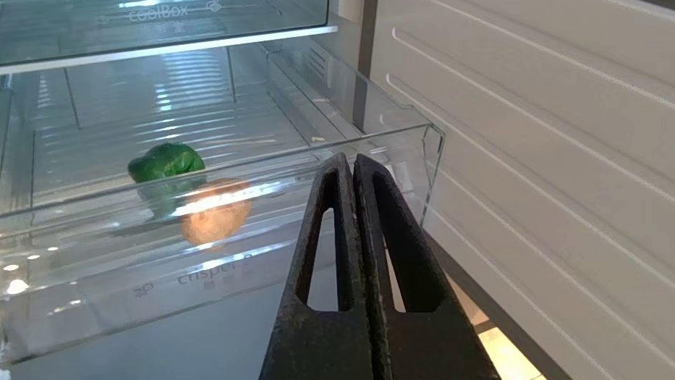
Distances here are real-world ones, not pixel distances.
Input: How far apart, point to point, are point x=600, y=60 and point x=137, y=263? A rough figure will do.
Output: 16 inches
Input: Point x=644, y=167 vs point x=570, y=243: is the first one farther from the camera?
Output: no
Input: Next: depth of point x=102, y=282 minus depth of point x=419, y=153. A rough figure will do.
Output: -5 inches
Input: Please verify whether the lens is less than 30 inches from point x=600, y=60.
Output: yes
